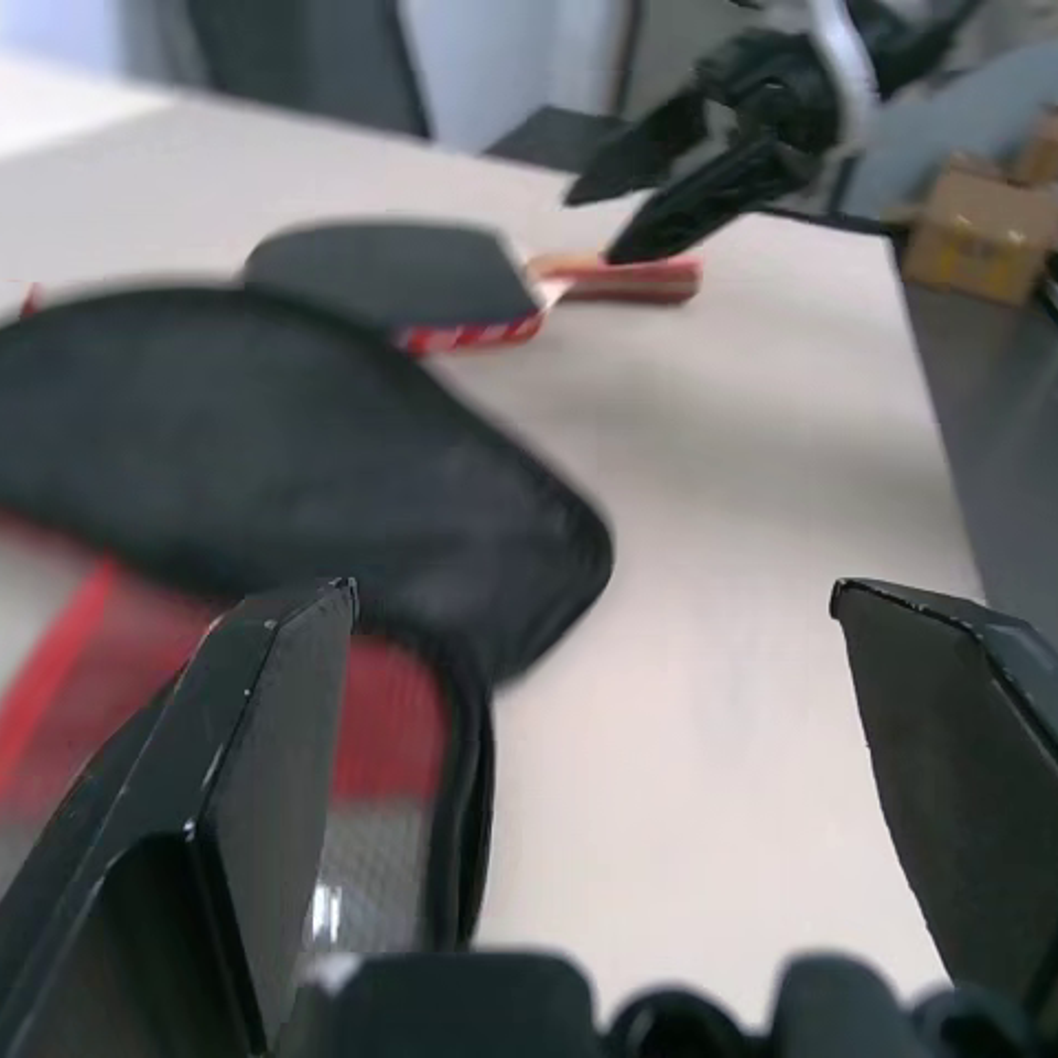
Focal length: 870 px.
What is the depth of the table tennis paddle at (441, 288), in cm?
48.6
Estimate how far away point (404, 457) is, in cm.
34.2
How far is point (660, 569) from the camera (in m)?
0.32
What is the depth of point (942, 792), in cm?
7.9
